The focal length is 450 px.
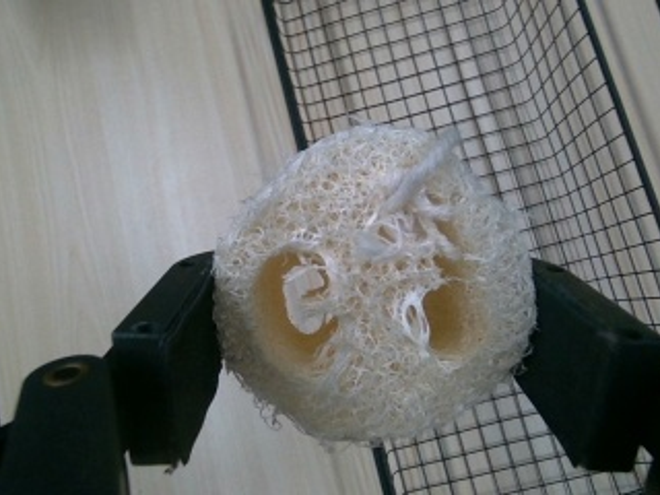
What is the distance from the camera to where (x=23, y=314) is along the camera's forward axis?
29.6 cm

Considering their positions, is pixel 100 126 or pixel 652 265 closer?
pixel 652 265

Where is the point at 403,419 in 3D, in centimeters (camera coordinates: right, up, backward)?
(1.2, -2.8, -7.4)

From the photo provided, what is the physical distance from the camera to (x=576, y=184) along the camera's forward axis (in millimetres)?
277

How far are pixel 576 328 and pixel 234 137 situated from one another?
266mm

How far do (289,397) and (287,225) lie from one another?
0.03m

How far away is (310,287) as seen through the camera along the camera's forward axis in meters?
0.07

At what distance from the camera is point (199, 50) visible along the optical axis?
12.26 inches

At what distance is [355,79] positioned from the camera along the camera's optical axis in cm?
29.8

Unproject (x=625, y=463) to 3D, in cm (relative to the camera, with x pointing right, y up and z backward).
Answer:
(4.7, -3.4, -7.2)

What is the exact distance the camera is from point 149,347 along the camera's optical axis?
0.213 ft

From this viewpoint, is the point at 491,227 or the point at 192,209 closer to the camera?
the point at 491,227

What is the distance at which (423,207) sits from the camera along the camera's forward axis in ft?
0.24

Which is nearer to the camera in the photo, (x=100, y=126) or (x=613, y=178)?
(x=613, y=178)

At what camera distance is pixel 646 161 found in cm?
27.6

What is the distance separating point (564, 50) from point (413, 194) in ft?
0.92

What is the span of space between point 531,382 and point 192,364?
0.207 feet
